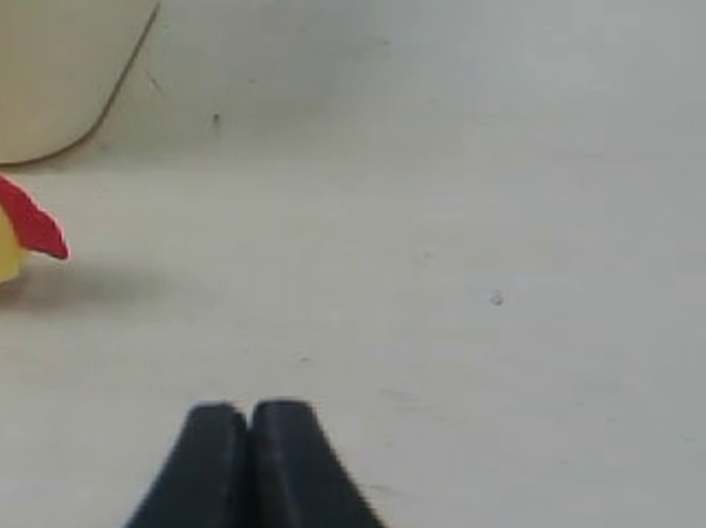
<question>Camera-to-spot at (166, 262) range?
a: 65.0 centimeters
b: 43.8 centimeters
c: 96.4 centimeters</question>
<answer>b</answer>
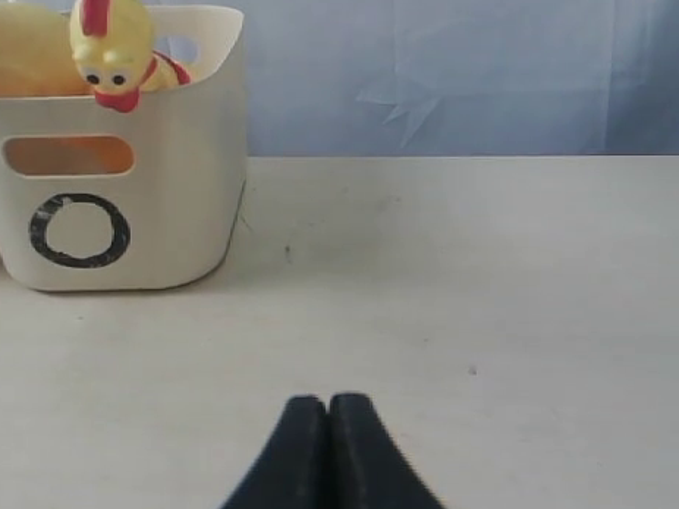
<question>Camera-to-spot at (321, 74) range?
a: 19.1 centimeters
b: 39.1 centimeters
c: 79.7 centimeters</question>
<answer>c</answer>
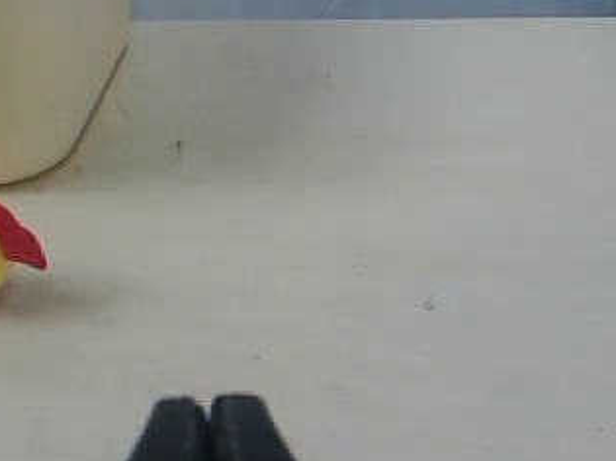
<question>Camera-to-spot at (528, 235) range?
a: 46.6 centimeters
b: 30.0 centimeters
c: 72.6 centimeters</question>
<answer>a</answer>
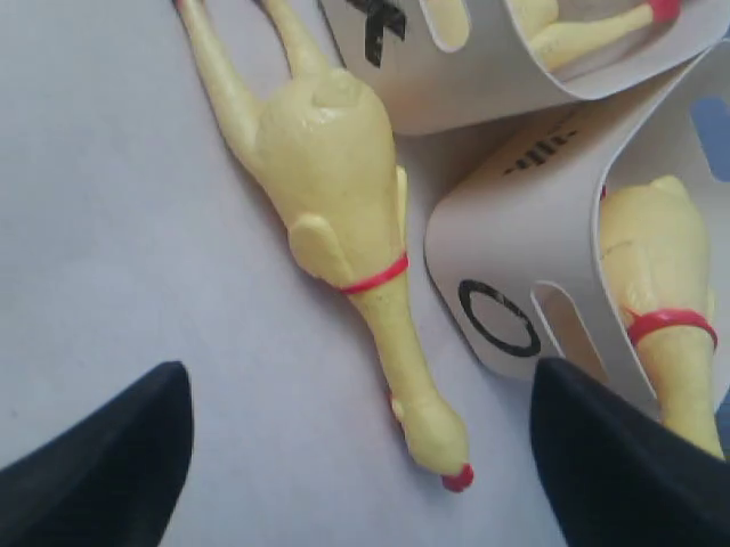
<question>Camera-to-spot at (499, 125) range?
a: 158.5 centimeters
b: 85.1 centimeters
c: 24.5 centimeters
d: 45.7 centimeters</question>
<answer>d</answer>
